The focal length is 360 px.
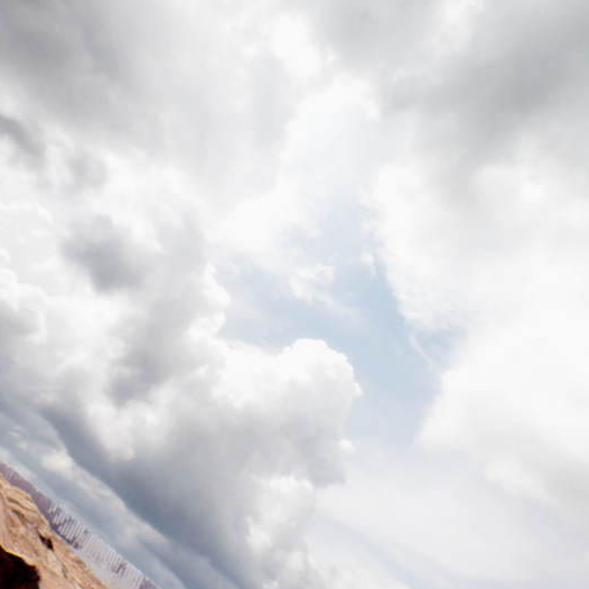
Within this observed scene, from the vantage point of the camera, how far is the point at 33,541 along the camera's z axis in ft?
112

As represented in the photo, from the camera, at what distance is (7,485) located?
38.5 metres

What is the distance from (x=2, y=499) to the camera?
3169cm

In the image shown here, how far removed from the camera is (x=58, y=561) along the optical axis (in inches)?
1454

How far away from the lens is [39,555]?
33578mm

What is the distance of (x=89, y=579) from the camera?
176 feet

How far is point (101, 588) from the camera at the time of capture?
54305 mm
